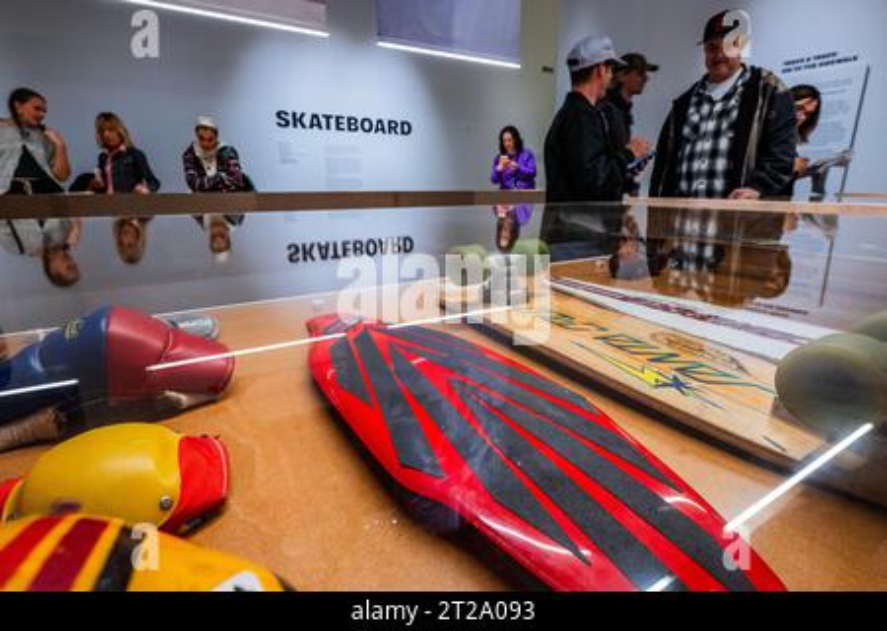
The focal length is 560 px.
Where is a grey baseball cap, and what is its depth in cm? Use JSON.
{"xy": [592, 54], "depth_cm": 255.2}
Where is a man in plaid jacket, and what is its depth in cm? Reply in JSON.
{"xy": [728, 127], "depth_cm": 259.9}
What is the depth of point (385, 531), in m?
0.980
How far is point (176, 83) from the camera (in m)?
3.682
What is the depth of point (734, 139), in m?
2.591
